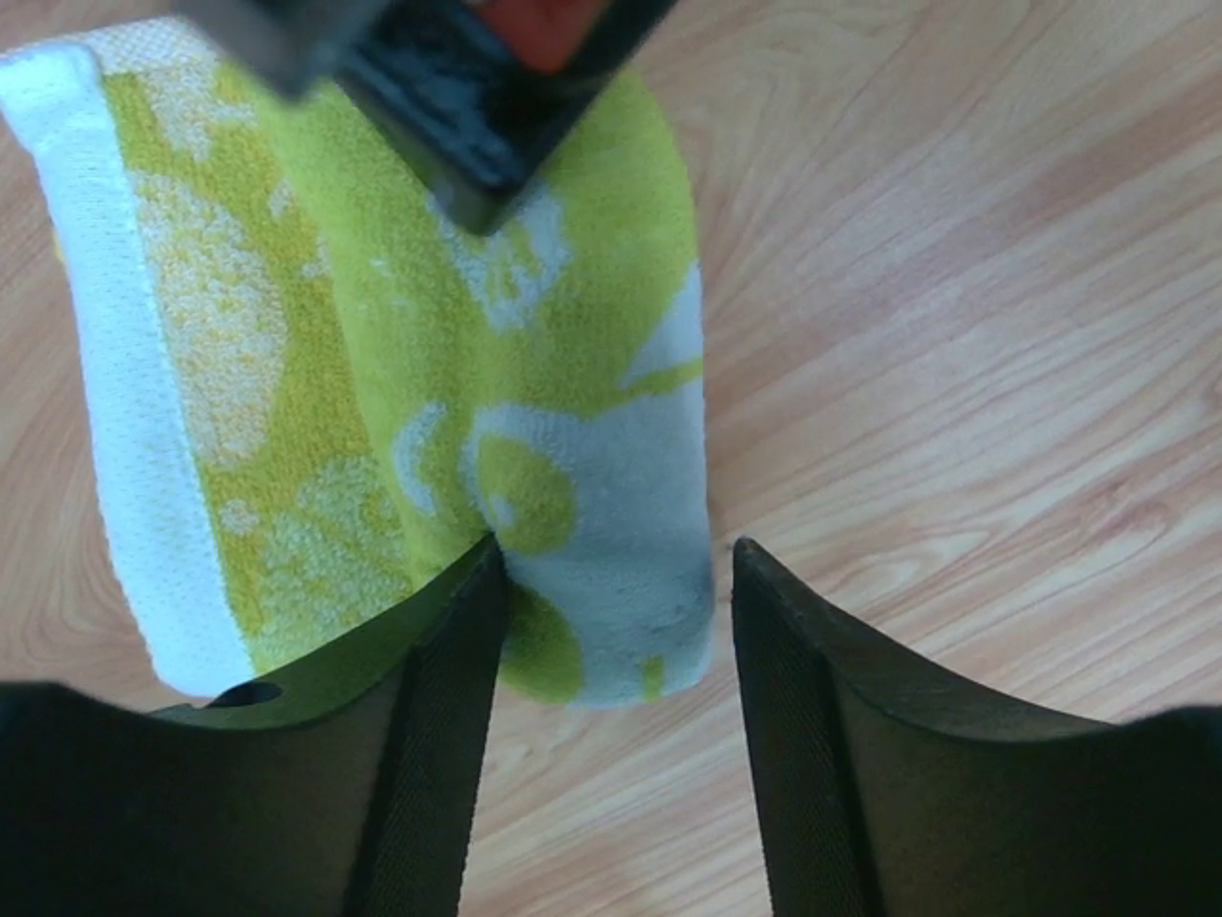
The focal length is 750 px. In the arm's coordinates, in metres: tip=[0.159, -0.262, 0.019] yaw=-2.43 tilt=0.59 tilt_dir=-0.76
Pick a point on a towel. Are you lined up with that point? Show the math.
Towel: pixel (340, 386)
Going straight down, the gripper lands at: (618, 566)
Error right in the picture ≈ -0.051 m
Error up in the picture ≈ 0.036 m
Picture right, in the arm's axes = (cos(yaw), sin(yaw)) = (cos(-2.43), sin(-2.43)) = (-0.757, -0.653)
Picture up, in the arm's axes = (-sin(yaw), cos(yaw)) = (0.653, -0.757)
Move = error right × picture right + error up × picture up = -0.051 × (-0.757, -0.653) + 0.036 × (0.653, -0.757) = (0.062, 0.006) m
Target = tip + move = (0.159, -0.262) + (0.062, 0.006) = (0.221, -0.256) m
Length of the move = √(0.062² + 0.006²) = 0.062 m
Lined up (within 0.02 m)? 0.062 ≥ 0.02, so no
